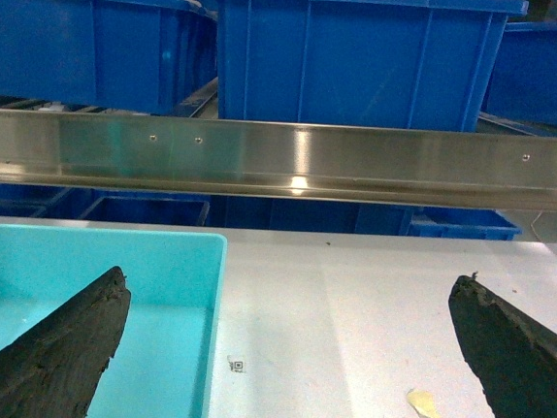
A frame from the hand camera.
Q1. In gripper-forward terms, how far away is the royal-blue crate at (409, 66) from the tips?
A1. 38.3 centimetres.

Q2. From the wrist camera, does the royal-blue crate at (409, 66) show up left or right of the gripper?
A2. Right.

